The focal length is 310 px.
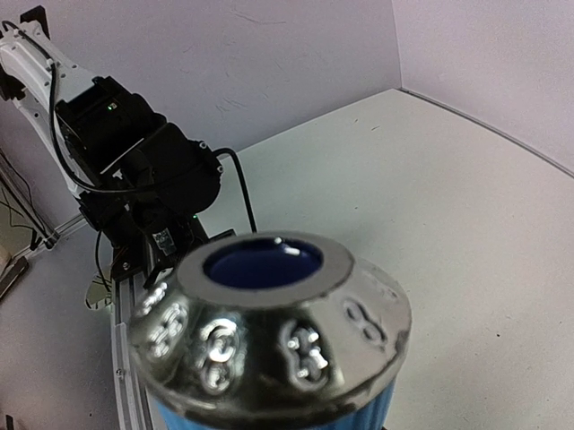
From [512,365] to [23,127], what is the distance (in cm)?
92.9

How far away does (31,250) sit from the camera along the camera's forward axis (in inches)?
25.27

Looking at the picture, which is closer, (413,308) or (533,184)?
(413,308)

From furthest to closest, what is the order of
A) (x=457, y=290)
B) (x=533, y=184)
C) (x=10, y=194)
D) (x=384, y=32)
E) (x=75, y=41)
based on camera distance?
(x=384, y=32) → (x=10, y=194) → (x=75, y=41) → (x=533, y=184) → (x=457, y=290)

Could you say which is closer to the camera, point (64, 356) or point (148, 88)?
point (64, 356)

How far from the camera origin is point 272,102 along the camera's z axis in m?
0.71

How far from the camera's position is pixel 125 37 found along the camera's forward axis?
19.81 inches

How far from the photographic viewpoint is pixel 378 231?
43.2 cm

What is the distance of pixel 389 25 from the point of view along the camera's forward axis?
0.71 meters

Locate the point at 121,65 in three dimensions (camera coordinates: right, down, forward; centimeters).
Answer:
(-33.0, -31.2, 53.3)

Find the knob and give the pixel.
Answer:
[270,318]

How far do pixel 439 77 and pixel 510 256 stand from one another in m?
0.55

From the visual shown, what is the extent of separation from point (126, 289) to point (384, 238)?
1.357ft

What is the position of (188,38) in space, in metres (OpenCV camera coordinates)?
(-0.193, -0.374, 0.557)

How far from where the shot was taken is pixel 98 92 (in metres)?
0.24

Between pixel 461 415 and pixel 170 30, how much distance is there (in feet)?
2.54

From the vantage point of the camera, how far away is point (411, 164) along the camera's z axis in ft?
1.71

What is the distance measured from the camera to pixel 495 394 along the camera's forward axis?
0.23 m
